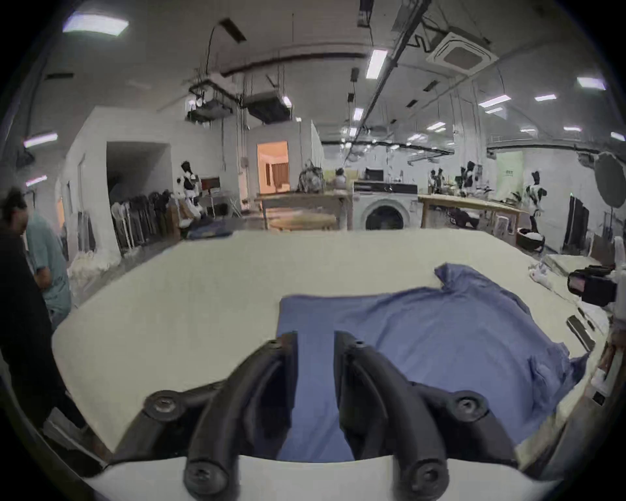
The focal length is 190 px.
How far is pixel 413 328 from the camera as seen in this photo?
332mm

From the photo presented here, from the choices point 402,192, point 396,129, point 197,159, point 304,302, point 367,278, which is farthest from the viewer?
point 396,129

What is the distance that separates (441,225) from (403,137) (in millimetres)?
5688

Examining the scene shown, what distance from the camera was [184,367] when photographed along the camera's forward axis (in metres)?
0.239

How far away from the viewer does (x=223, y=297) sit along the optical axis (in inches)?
17.53

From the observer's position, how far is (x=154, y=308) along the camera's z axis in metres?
0.371

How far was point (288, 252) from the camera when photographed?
0.756 m

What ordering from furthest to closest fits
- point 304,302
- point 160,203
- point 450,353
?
1. point 160,203
2. point 304,302
3. point 450,353

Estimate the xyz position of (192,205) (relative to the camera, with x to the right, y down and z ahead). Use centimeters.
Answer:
(-243.0, -91.6, 318.2)

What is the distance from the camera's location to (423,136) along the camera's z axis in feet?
21.686

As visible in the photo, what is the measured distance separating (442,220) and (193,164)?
285.98 inches

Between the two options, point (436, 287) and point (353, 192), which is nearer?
point (436, 287)

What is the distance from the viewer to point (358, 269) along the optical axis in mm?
593

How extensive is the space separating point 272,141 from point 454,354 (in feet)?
23.051

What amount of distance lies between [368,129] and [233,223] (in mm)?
7273

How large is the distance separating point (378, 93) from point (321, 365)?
256.46 inches

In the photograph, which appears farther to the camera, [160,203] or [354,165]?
[354,165]

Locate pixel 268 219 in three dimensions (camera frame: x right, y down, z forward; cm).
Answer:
(-47.7, -34.0, 194.2)

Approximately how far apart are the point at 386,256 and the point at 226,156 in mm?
6419

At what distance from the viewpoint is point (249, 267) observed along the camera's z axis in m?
0.618

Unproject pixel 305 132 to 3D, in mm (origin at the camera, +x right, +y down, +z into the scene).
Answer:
(-259, -4087, 5565)

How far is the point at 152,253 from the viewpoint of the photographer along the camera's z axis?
8.525 feet

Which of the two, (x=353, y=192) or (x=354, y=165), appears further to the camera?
(x=354, y=165)
